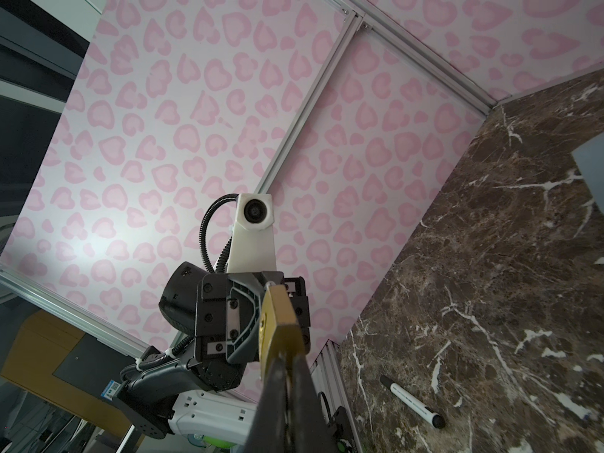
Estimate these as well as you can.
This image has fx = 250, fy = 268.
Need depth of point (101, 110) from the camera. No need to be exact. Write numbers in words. Sixty-three centimetres
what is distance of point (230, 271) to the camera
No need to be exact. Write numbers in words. Twenty-four centimetres
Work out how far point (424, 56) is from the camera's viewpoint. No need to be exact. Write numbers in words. Sixty-four centimetres
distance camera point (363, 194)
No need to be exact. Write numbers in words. Seventy-two centimetres
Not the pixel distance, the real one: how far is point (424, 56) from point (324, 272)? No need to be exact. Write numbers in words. Fifty-eight centimetres
